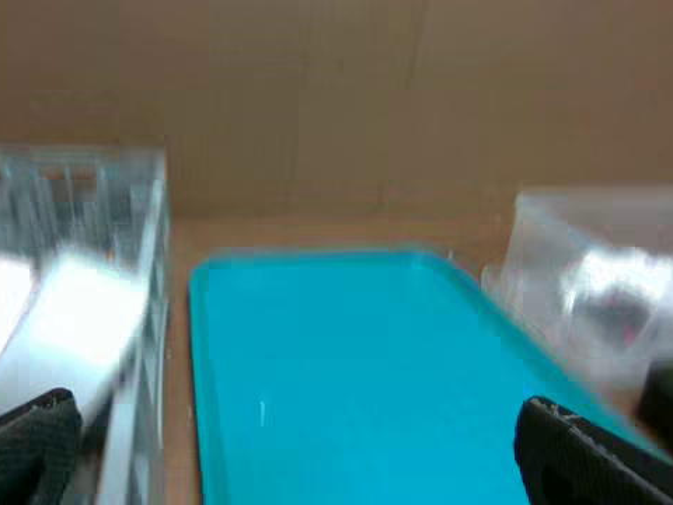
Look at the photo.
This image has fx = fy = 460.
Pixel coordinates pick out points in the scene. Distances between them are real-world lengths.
As the crow flies, the spot at (595, 216) to the spot at (226, 205) is 45.7 cm.
In this photo, of the spot at (574, 404) and the spot at (302, 477), the one closer to the camera is the spot at (302, 477).
In the real scene, the spot at (302, 477) and the spot at (87, 136) are separated by 45.7 cm, point to point.
The spot at (87, 136) sits 51.9 cm from the camera.
Looking through the camera, the spot at (307, 48) is about 54.4 cm away.
